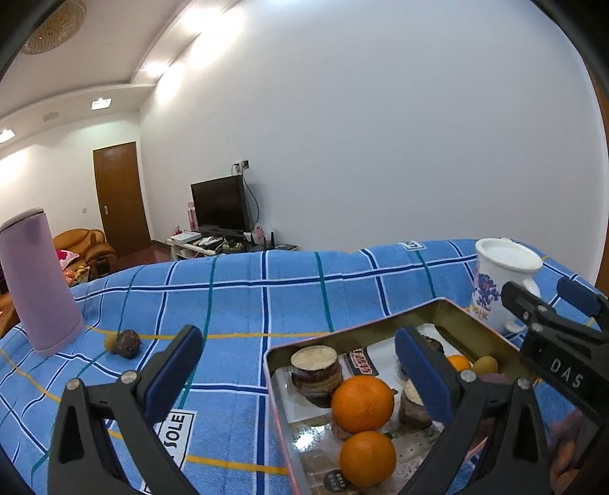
More than 0.4 meters between the camera and the metal tray at [358, 330]? Format: JSON
=> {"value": false}
What's the straight distance from the dark round fruit at [128, 343] over to the metal tray at [358, 330] in m? Format: JSON
=> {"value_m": 0.272}
Depth of the dark round fruit at [128, 343] from the viewer in m? Format: JSON
=> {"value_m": 0.222}
Order the spot at [180, 222] and the spot at [467, 233] by distance to the camera: which is closest? Format: JSON
=> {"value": "spot at [467, 233]"}
